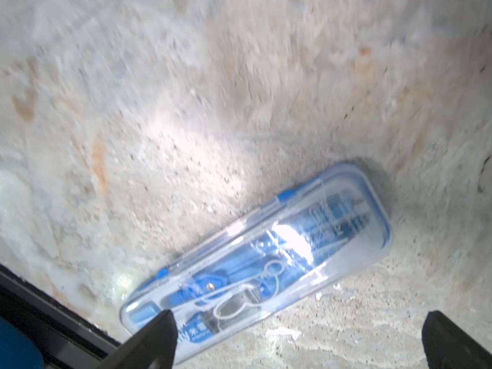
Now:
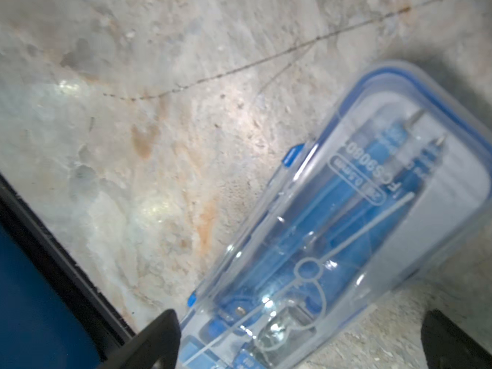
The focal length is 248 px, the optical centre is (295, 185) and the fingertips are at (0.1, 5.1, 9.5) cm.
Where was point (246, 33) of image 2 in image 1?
out of view
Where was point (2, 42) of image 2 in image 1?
out of view
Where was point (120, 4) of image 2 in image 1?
out of view
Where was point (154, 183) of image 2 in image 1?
[46, 142]
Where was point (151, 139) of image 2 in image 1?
[32, 103]
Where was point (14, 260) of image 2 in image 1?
out of view
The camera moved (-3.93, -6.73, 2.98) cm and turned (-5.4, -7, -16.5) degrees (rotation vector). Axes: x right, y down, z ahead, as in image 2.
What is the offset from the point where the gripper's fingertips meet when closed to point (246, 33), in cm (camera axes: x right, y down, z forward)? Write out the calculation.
In image 1: out of view, so can't triangulate
Estimated depth ≈ 8.2 cm
Right of the camera ≈ -1.6 cm
Down from the camera ≈ -4.7 cm
Offset = (right, down, depth) - fingertips = (-1.6, -4.7, 8.2) - (0.1, 5.1, 9.5) = (-1.7, -9.8, -1.3) cm
If I closed now, would that point be between the fingertips? no
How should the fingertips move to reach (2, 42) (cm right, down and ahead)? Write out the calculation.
In image 1: out of view, so can't triangulate
Estimated depth ≈ 11.0 cm
Right of the camera ≈ -13.1 cm
Down from the camera ≈ -5.9 cm
Offset = (right, down, depth) - fingertips = (-13.1, -5.9, 11.0) - (0.1, 5.1, 9.5) = (-13.2, -11.0, 1.5) cm
If I closed now, would that point be between the fingertips? no
